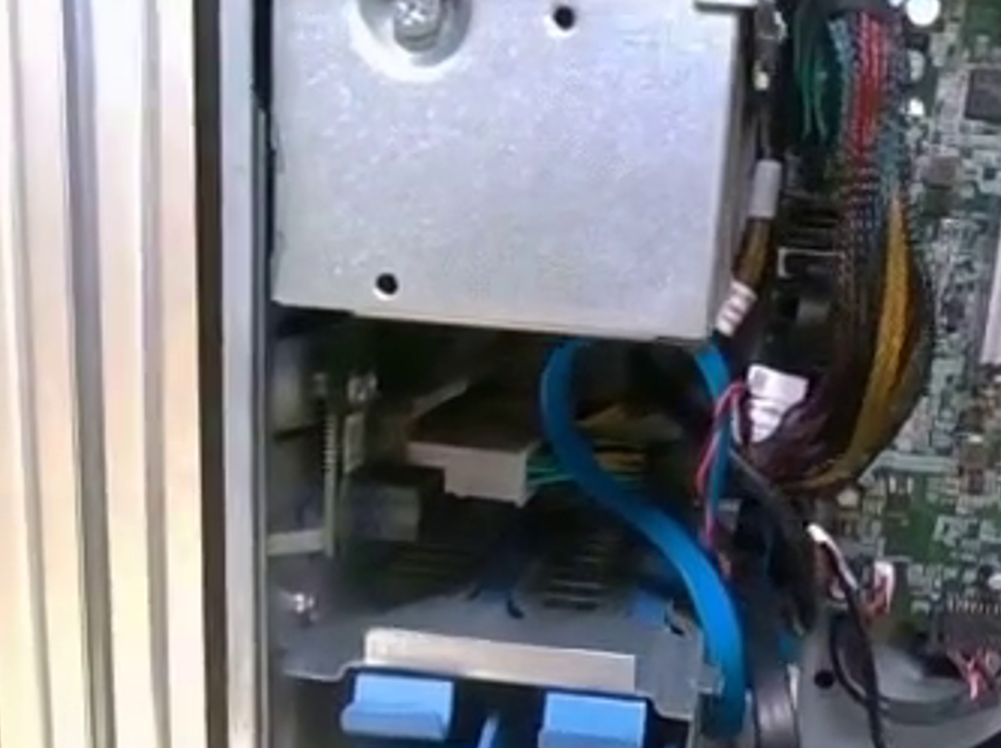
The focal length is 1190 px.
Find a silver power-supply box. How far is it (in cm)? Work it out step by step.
Pixel: (518, 1)
Opposite edges: (272, 79), (746, 79)
Size in the image = 746 − 272 = 474 px
True size ≈ 6.4 cm
Depth = focal length × true size ÷ size in the image = 1190 × 6.4 ÷ 474 = 16.1 cm
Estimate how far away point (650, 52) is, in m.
0.156
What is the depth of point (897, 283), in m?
0.225
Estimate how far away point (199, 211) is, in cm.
16.1
